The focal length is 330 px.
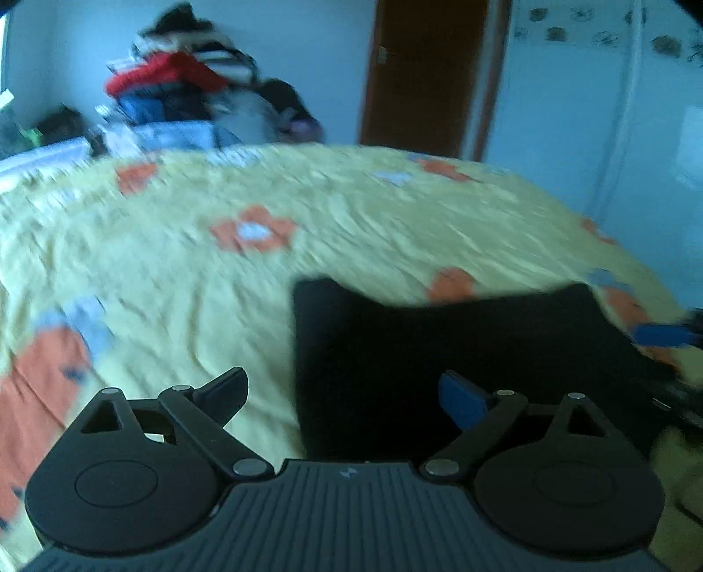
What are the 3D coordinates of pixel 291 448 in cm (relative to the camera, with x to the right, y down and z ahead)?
(-2.8, 7.5, 14.7)

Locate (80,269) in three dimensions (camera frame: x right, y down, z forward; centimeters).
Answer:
(-25.7, -2.5, 23.5)

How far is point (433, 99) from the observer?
213.3 centimetres

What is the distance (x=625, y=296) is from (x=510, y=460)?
40.0 centimetres

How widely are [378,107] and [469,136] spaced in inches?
29.58

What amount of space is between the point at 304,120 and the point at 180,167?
5.777 feet

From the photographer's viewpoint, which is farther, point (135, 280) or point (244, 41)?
point (244, 41)

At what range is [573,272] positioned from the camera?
32.4 centimetres

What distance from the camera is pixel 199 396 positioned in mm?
103

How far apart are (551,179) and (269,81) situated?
1.883 meters

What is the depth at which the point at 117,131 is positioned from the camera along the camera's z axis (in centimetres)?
62.2

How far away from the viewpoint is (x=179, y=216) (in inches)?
13.09

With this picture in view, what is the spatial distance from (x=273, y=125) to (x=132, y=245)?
5.777ft

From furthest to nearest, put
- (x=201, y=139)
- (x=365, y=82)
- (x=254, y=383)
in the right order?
(x=365, y=82)
(x=201, y=139)
(x=254, y=383)

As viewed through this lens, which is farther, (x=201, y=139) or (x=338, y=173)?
(x=201, y=139)

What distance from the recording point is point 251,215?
1.130 feet

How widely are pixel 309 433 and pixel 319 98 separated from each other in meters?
2.427

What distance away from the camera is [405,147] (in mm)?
2347

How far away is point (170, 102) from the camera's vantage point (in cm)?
126.2

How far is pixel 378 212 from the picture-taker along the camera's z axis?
0.380m

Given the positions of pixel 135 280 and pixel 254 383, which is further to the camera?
pixel 135 280

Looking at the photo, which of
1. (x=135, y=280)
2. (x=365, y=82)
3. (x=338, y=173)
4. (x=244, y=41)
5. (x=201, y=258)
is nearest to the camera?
(x=135, y=280)

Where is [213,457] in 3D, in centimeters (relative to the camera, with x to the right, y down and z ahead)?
(-2.9, 3.5, 6.1)
